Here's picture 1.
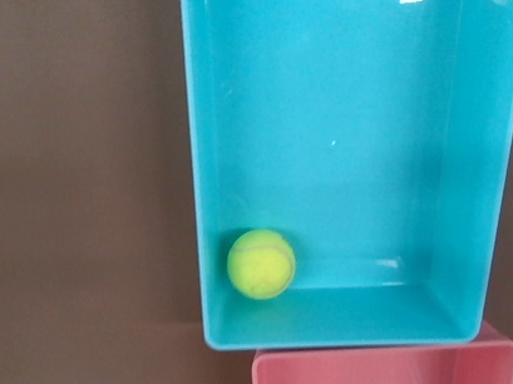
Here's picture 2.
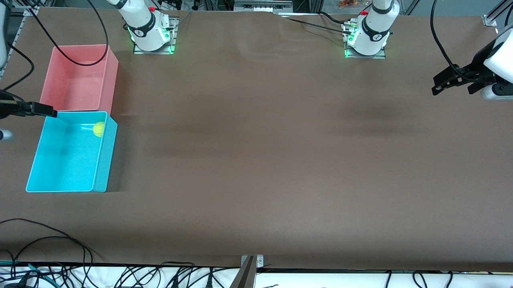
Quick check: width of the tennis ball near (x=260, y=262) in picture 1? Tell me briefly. My estimate is 6.6 centimeters.
